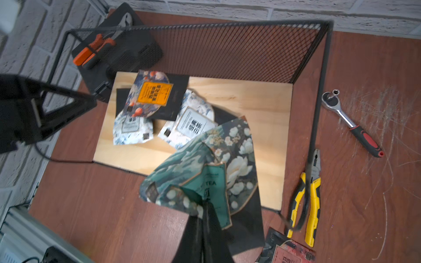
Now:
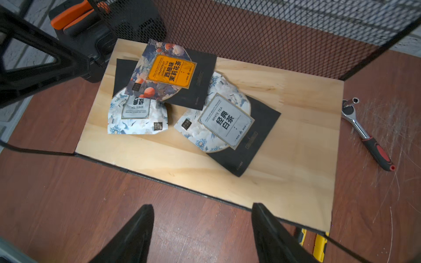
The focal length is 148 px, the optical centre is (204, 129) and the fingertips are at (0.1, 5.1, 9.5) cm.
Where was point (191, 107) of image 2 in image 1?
[168, 119]
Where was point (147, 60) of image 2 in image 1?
[137, 87]
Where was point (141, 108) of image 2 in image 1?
[134, 124]
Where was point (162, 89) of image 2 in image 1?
[147, 108]
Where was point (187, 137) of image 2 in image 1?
[168, 143]
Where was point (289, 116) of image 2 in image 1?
[247, 119]
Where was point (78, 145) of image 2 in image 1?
[94, 155]
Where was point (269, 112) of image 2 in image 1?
[228, 117]
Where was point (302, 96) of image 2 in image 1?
[258, 101]
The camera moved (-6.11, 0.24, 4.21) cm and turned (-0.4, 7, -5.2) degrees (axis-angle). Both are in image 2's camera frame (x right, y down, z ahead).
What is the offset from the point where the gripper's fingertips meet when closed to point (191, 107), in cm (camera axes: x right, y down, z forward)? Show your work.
In image 1: (168, 119)
Lens distortion: small
With the camera's turn undone = (168, 119) rotated by (0.4, -7, 5.2) degrees = (149, 113)
Disparity in x = 149 − 191 = -42 px
Pixels from centre = 149 − 204 = -55 px
Depth = (focal length × move right − pixels from centre × move ahead) ÷ disparity = (148 × (-6.11) − (-55) × 4.21) ÷ (-42) = (-904.28 − (-231.55)) ÷ (-42) = -672.73 ÷ (-42) = 16.0 cm
Right of the camera = (x − centre x) × depth ÷ focal length = (191 − 204) × 16.0 ÷ 148 = -1.4 cm
Down from the camera = (y − centre y) × depth ÷ focal length = (107 − 129) × 16.0 ÷ 148 = -2.4 cm
From the fingertips = (right, down, depth) − fingertips = (-1.4, -2.4, 16.0) − (0.1, 5.1, 9.5) = (-1.5, -7.5, 6.5) cm
Is that point where the fingertips would close? no
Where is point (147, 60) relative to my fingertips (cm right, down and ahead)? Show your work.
In image 1: (137, 87)
Lens distortion: small
With the camera's turn undone = (137, 87) rotated by (0.4, -7, 5.2) degrees = (118, 76)
Disparity in x = 118 − 147 = -29 px
Pixels from centre = 118 − 204 = -86 px
Depth = (focal length × move right − pixels from centre × move ahead) ÷ disparity = (148 × (-6.11) − (-86) × 4.21) ÷ (-29) = (-904.28 − (-362.06)) ÷ (-29) = -542.22 ÷ (-29) = 18.7 cm
Right of the camera ≈ -7.2 cm
Down from the camera ≈ -8.2 cm
From the fingertips = (right, down, depth) − fingertips = (-7.2, -8.2, 18.7) − (0.1, 5.1, 9.5) = (-7.3, -13.3, 9.2) cm
Is that point where the fingertips would close? no
